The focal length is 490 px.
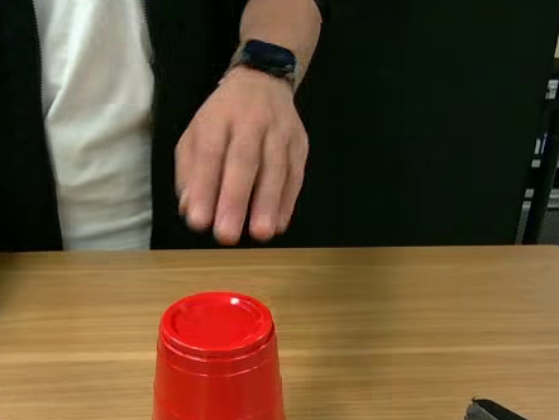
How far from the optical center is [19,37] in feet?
1.83

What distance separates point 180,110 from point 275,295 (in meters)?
0.27

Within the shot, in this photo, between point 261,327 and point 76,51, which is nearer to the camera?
point 261,327

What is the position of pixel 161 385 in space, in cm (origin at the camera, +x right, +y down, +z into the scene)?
(-6.2, 9.2, 24.8)

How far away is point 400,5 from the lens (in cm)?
86.4

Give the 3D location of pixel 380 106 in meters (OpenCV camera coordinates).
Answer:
(0.175, -0.180, 0.908)

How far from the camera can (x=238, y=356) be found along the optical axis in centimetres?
24.0

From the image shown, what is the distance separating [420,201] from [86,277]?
664 millimetres

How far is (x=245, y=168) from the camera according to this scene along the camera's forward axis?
0.34m

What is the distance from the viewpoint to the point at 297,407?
0.36m

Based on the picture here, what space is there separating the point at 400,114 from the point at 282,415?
0.73m

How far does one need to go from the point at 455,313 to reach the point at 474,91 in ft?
1.82

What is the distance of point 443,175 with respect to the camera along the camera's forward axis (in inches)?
38.39

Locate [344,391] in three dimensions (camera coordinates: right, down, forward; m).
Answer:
(0.051, 0.144, 0.386)

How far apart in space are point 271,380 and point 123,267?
14.54 inches

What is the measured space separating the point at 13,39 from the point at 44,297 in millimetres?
307

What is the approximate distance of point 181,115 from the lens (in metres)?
0.63

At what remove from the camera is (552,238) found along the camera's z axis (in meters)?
1.90

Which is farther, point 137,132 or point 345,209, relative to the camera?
point 345,209

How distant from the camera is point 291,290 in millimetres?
543

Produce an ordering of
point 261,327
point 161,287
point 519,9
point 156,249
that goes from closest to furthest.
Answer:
point 261,327, point 161,287, point 156,249, point 519,9

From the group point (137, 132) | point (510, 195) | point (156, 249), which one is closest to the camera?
point (137, 132)

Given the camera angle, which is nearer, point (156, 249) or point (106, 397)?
point (106, 397)
